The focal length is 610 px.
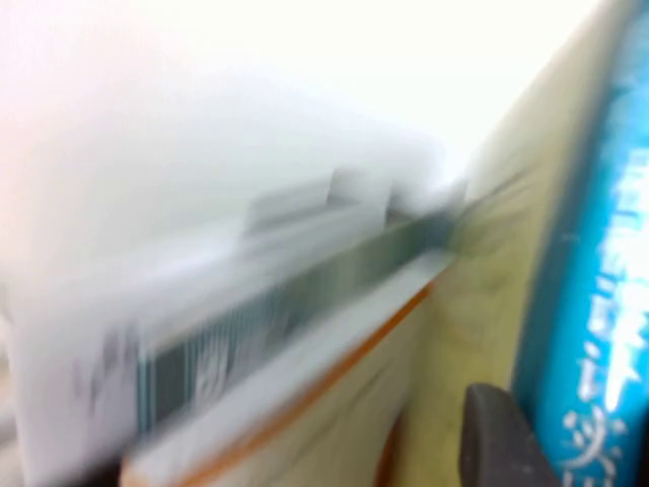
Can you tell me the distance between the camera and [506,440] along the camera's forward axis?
0.287ft

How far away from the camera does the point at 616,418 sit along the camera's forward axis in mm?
104

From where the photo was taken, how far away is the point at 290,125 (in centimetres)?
35.0

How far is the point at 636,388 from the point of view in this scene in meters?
0.108

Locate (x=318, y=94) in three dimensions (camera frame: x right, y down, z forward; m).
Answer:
(0.001, -0.090, 0.352)

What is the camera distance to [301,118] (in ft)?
1.154

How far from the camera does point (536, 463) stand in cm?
8.2

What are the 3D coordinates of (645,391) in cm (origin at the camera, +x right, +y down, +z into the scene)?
(5.6, 2.4, 10.5)

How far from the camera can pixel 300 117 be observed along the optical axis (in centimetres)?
35.1

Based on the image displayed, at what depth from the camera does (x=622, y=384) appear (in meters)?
0.104

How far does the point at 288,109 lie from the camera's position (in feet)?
1.136

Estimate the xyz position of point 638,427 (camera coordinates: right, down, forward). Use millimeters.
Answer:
(57, 31, 109)
